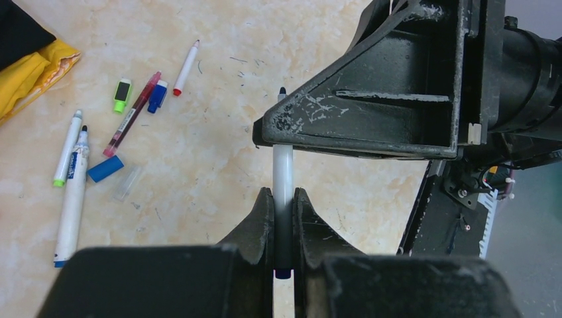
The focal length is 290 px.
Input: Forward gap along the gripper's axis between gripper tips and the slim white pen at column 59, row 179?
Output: 8.0 cm
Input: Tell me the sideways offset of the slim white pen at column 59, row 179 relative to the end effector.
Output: left by 21.8 cm
